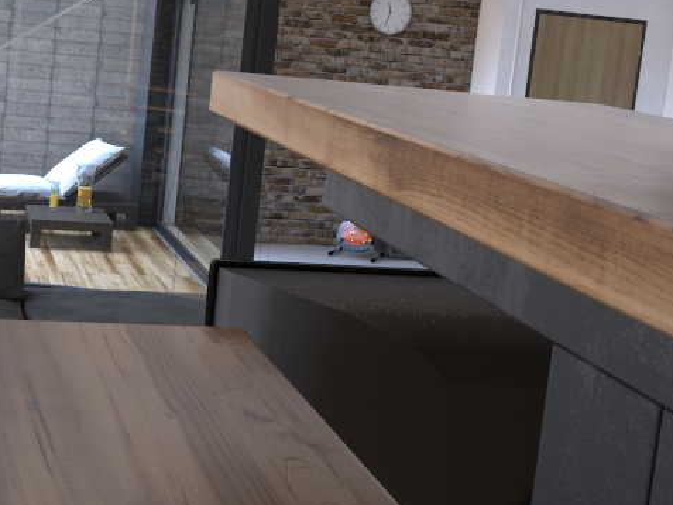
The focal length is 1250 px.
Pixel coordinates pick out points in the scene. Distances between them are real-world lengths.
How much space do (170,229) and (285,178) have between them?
3.31 meters

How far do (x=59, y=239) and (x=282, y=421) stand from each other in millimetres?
6452

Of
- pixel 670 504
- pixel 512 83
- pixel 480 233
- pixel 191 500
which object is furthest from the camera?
pixel 512 83

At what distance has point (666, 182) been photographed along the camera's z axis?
45cm

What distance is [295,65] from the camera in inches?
395

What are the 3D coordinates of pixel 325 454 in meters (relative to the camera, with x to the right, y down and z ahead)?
(-0.01, 0.11, 0.68)

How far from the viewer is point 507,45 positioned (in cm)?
1009

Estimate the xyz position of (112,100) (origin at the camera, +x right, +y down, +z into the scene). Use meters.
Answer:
(-1.25, -0.84, 6.85)

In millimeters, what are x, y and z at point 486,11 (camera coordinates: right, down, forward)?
(1232, -1988, 10341)

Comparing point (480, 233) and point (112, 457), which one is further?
point (112, 457)

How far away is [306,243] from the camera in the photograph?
10.4 m

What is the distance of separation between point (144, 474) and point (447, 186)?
0.23 m

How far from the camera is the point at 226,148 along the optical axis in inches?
272

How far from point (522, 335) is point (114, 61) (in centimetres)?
609

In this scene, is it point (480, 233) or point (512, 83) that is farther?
point (512, 83)

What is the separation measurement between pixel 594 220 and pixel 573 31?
10.2 metres

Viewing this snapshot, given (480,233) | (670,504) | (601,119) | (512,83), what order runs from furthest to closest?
(512,83) → (601,119) → (670,504) → (480,233)

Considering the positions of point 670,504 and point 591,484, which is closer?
point 670,504

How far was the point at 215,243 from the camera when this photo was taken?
7014mm

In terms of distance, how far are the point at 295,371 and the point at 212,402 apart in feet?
0.68

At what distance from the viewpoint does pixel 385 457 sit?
95 cm

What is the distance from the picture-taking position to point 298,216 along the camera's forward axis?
33.9ft

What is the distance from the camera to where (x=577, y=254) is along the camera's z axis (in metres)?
0.39
